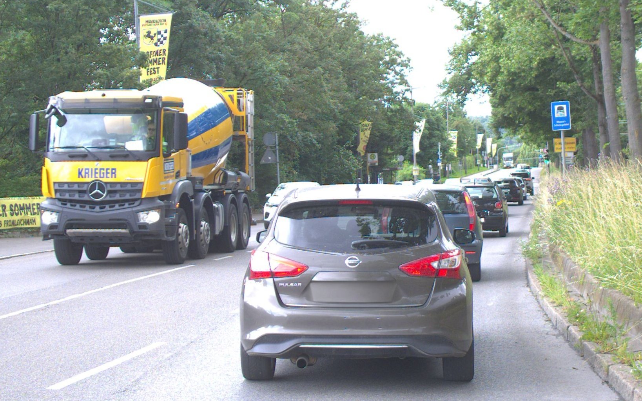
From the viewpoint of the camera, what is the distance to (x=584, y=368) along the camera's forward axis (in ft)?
36.8

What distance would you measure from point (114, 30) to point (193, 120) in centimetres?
2208

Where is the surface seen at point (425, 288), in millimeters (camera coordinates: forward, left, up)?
(9462, -739, -617)

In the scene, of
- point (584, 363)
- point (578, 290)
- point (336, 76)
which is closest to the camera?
point (584, 363)

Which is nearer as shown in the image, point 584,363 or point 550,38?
point 584,363

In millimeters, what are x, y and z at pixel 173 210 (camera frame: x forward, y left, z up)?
(24262, 2674, -183)

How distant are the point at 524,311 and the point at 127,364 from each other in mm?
6017

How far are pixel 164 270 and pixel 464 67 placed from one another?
47375 millimetres

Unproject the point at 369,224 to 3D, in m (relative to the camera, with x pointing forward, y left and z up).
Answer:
(9.80, -0.36, -0.18)

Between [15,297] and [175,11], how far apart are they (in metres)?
33.9

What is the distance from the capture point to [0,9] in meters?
41.9

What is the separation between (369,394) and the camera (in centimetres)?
987

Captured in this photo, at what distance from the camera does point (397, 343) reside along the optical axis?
9.39m

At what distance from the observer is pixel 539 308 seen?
16323 millimetres

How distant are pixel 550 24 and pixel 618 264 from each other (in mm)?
32580

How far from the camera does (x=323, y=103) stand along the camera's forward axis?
2717 inches

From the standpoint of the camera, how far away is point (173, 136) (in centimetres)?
2514

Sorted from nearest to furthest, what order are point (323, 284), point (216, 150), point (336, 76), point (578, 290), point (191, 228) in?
point (323, 284)
point (578, 290)
point (191, 228)
point (216, 150)
point (336, 76)

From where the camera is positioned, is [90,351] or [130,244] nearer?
[90,351]

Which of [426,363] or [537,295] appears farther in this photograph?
[537,295]

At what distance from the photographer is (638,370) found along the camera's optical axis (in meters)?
9.97

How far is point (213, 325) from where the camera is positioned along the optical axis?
14590 mm

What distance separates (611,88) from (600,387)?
36.2 meters
